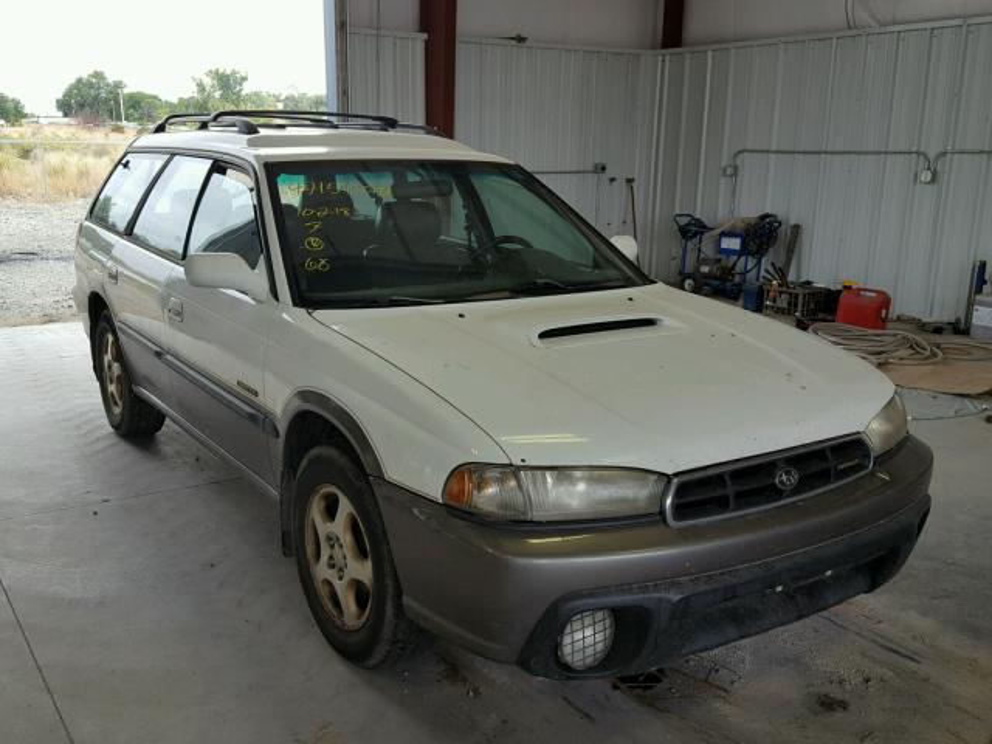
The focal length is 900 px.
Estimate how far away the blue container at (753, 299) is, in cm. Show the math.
Endpoints: (752, 281), (752, 312)
Actual span ~ 33.0 cm
Span in pixels = 312 - 281 = 31 px
Distance = focal length * actual span / span in pixels = 900 * 33.0 / 31 = 958.1 cm
